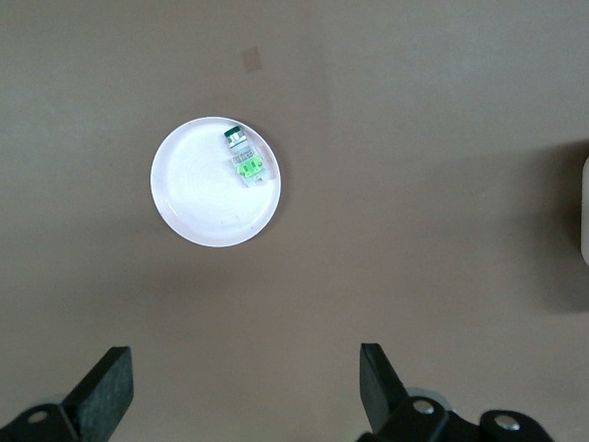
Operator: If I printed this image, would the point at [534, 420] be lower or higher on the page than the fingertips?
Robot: Lower
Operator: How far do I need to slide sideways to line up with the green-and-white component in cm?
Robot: Left 3.0 centimeters
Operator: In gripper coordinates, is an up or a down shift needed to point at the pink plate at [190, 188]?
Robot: Up
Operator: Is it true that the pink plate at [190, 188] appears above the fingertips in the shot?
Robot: Yes
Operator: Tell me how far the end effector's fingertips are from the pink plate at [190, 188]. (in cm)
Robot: Roughly 42.1 centimeters
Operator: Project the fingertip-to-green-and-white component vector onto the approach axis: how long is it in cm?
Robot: Roughly 37.1 centimeters
